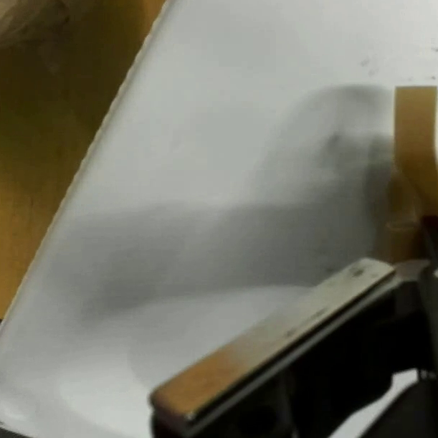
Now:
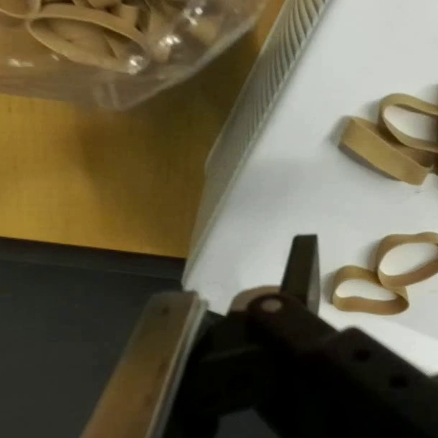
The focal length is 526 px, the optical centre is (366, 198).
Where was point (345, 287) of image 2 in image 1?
hidden
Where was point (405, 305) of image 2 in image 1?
hidden
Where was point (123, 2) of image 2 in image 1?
out of view
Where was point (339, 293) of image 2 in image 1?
hidden
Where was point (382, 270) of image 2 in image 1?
hidden
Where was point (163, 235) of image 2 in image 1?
hidden
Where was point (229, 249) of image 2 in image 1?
[42, 343]
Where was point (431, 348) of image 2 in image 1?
out of view
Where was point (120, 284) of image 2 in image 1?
out of view
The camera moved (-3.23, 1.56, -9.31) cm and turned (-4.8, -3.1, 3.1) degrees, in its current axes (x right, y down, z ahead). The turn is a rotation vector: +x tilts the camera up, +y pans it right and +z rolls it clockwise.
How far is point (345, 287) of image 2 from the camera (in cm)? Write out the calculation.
Same point in image 1: hidden, so can't triangulate
Depth by eye ≈ 33.8 cm
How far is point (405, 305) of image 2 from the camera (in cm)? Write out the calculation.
Same point in image 1: hidden, so can't triangulate
Depth by eye ≈ 34.4 cm
